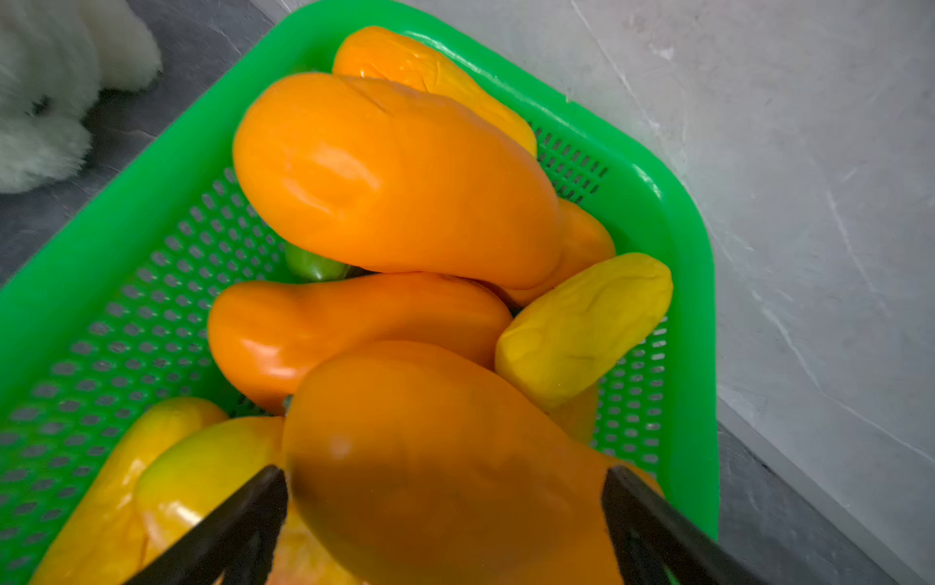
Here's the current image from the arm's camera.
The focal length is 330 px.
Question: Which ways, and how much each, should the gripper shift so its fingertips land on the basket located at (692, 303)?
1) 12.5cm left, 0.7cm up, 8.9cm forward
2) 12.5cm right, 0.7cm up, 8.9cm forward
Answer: 2

